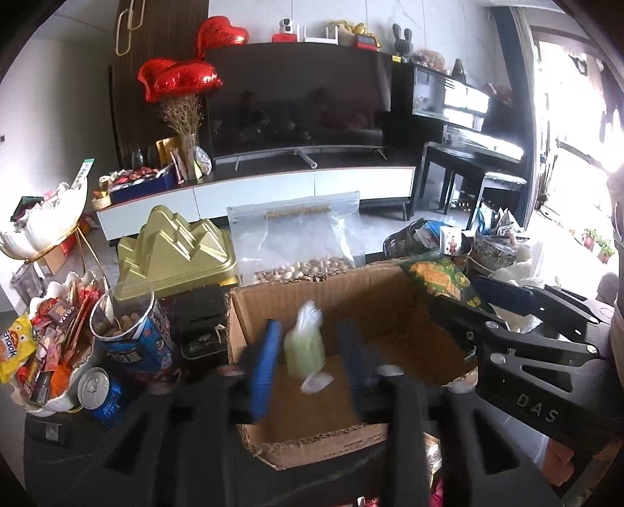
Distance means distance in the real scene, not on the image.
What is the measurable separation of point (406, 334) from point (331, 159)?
4.213 ft

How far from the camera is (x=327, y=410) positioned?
247 mm

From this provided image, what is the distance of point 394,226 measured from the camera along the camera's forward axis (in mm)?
1482

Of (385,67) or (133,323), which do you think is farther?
(385,67)

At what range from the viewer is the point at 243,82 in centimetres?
104.5

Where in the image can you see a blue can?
(101, 394)

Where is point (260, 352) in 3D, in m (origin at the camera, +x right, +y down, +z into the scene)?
(-0.020, 0.036, 0.093)

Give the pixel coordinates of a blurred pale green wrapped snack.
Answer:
[304,347]

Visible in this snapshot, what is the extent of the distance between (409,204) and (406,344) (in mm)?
1401

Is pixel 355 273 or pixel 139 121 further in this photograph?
pixel 139 121

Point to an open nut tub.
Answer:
(128, 324)

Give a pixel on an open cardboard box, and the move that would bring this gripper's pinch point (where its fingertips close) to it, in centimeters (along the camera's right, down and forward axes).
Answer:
(351, 296), offset (4.6, 0.0, 12.4)

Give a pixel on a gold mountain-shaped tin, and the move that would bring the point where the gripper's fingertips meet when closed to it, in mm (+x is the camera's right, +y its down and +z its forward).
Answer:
[175, 254], offset (-186, -50, 168)

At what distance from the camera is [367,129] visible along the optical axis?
4.640 ft

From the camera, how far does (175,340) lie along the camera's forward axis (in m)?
0.255

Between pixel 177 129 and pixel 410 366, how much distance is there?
4.893 feet

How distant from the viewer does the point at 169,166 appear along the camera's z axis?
1.068 metres

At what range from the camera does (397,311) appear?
0.980 feet

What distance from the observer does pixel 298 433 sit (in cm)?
22.5

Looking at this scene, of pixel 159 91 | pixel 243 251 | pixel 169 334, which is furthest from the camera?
pixel 159 91

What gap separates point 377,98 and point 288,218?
4.874ft

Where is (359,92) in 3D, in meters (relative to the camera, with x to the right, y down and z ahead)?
(0.328, -1.111, 1.233)
